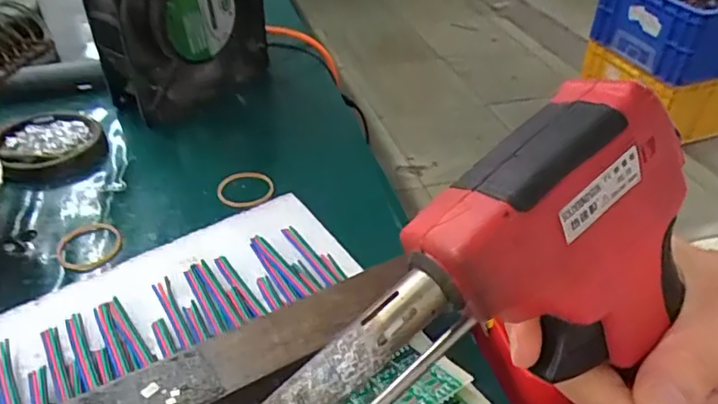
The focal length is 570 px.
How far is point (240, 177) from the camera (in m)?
0.342
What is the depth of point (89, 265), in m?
0.303
